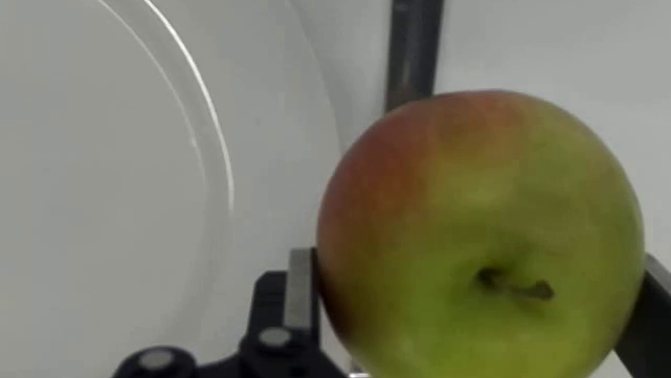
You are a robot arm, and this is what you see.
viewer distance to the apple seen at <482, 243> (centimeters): 13.4
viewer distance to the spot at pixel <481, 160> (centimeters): 13.6
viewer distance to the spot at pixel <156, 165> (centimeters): 23.9
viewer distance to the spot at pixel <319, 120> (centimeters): 22.1
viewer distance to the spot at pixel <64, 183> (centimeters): 24.2
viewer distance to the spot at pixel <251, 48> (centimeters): 21.8
